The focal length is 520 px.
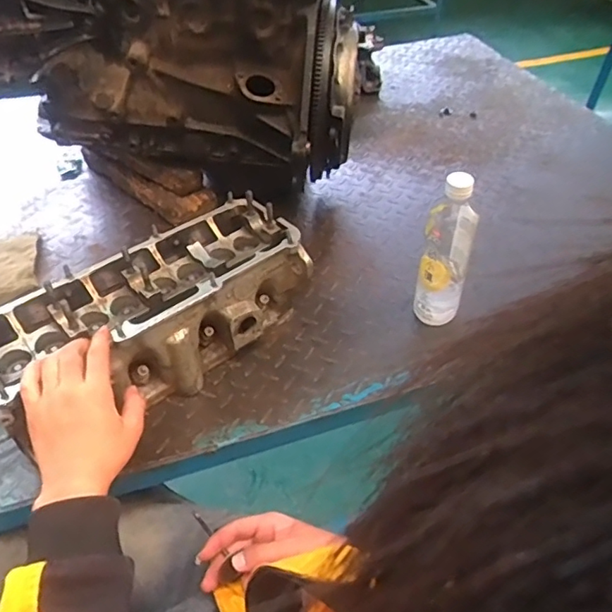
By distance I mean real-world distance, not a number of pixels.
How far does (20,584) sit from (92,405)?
14.7 cm

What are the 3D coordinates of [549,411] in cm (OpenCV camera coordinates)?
(33.8, 14.6, 72.6)

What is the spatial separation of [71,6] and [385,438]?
1.131 metres

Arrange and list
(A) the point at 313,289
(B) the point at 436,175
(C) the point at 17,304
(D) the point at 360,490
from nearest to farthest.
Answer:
(C) the point at 17,304 → (A) the point at 313,289 → (B) the point at 436,175 → (D) the point at 360,490

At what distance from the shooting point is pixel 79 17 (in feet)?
2.305

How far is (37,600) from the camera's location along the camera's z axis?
1.249ft

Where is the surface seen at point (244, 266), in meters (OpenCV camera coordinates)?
(-0.075, -0.048, 0.633)

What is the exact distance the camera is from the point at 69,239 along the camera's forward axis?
0.880m

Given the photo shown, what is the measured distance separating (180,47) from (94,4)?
0.400 feet

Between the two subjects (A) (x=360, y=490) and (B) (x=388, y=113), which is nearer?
(B) (x=388, y=113)

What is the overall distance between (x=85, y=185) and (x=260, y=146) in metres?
0.400

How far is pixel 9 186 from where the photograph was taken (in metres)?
0.991

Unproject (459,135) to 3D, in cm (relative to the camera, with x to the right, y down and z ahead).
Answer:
(34.9, -38.9, 118.9)

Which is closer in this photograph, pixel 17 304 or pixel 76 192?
pixel 17 304

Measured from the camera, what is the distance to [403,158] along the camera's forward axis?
3.633 feet

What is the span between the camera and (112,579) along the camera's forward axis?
15.92 inches

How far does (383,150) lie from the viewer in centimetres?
112.5

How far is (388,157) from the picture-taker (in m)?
1.105

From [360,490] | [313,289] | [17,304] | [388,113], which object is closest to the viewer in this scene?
[17,304]

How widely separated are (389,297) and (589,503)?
0.422 meters

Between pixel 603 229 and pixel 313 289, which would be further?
pixel 603 229

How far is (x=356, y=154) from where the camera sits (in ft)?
3.616

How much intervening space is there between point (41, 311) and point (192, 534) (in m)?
0.312
